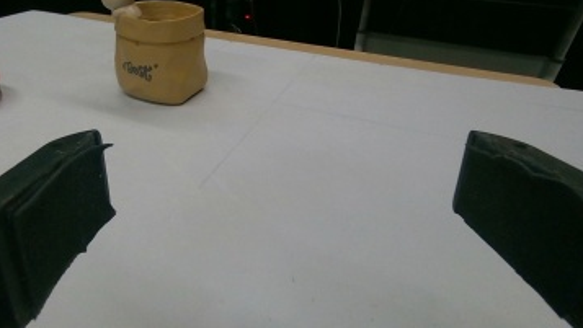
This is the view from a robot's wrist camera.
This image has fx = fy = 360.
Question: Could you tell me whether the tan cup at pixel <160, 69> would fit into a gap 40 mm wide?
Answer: No.

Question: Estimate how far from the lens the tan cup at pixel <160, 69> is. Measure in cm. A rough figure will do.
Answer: 30 cm.

